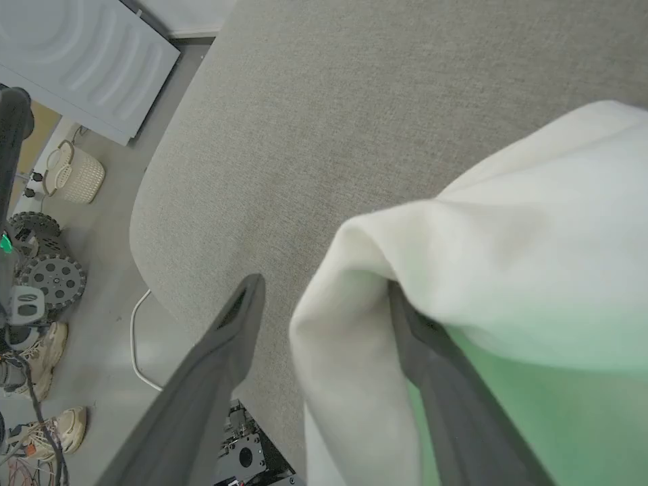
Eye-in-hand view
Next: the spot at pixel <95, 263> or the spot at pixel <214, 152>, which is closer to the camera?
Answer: spot at pixel <214, 152>
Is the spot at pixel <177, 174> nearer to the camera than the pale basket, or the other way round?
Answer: spot at pixel <177, 174>
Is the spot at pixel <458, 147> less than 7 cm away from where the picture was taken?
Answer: no
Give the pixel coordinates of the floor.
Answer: <101, 203>
